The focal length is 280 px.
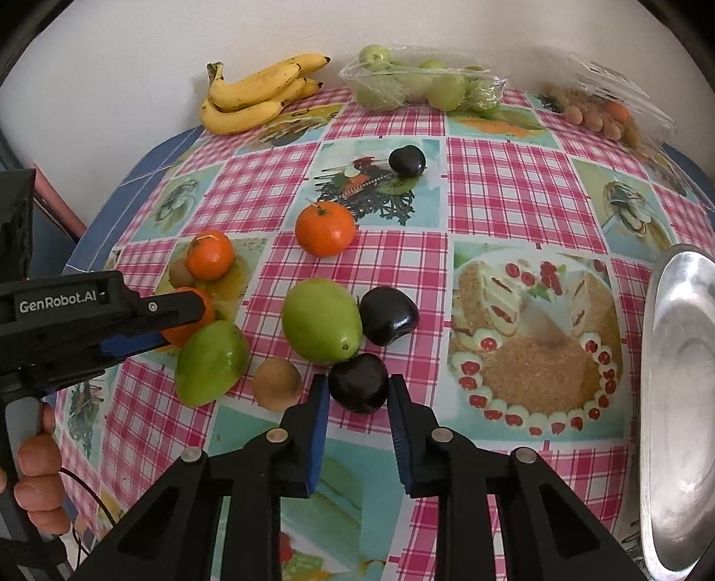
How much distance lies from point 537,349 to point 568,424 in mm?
45

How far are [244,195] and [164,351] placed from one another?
0.162 metres

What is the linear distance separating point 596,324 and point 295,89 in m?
0.446

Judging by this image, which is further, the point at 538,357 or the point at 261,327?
the point at 261,327

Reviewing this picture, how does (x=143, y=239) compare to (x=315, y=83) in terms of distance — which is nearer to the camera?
(x=143, y=239)

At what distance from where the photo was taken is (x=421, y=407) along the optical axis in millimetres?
90

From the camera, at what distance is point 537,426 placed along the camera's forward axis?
106 millimetres

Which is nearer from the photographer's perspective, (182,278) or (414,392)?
(414,392)

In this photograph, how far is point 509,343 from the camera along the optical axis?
0.432 ft

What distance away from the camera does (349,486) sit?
0.111 meters

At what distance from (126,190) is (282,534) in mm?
638

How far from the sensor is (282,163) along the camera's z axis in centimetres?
26.2

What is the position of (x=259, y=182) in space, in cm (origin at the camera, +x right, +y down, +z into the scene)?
(-9.6, -10.8, 25.3)

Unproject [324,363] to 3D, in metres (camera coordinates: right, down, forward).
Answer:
(-0.015, 0.032, 0.122)

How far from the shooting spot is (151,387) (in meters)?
0.161

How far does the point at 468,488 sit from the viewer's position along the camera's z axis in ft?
0.166

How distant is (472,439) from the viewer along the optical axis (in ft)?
0.365

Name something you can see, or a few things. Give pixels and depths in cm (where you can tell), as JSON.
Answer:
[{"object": "dark plum", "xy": [359, 382], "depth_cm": 11.6}, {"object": "steel tray", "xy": [678, 408]}]
